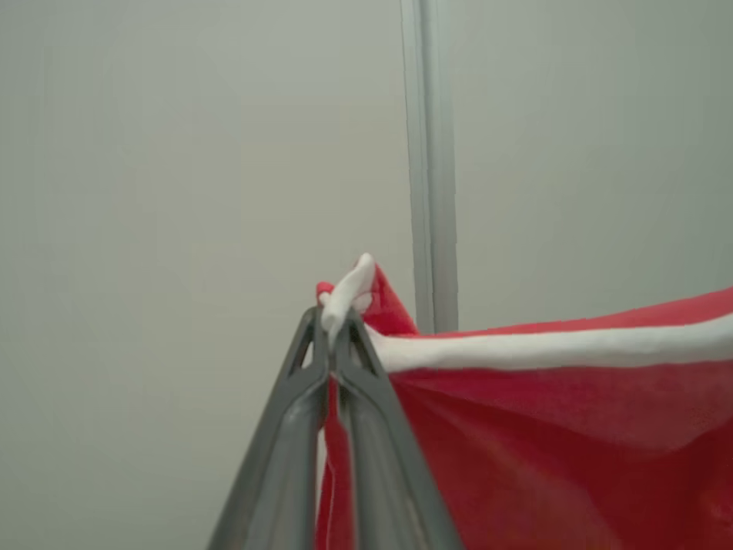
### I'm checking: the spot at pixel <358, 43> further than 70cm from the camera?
No.

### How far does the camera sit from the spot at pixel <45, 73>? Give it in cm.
33.1

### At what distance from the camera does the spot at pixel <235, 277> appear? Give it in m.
0.408

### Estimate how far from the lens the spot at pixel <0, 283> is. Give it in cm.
34.4

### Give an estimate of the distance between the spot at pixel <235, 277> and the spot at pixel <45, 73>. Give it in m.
0.273

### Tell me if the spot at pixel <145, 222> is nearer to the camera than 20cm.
No.

